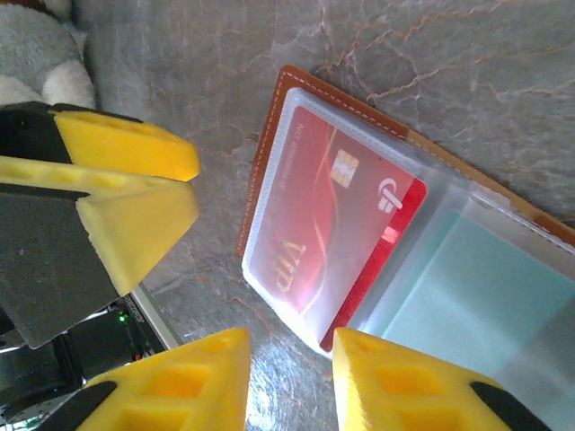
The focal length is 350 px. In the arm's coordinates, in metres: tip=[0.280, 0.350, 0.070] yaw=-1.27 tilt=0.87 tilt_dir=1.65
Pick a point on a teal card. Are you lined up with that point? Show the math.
Teal card: at (485, 296)
Spot straight below the gripper: (380, 296)
Gap right in the picture ≈ 0.031 m
Gap up in the picture ≈ 0.011 m
Picture right, in the arm's axes = (cos(yaw), sin(yaw)) = (cos(-1.27), sin(-1.27)) = (0.296, -0.955)
Picture up, in the arm's axes = (-sin(yaw), cos(yaw)) = (0.955, 0.296)
Move = gap right * picture right + gap up * picture up = 0.031 * (0.296, -0.955) + 0.011 * (0.955, 0.296) = (0.020, -0.026) m
New position = tip + move = (0.280, 0.350) + (0.020, -0.026) = (0.300, 0.324) m
Length of the move = sqrt(0.020^2 + (-0.026)^2) = 0.033 m
Lined up (within 0.02 m)? 0.033 >= 0.02, so no
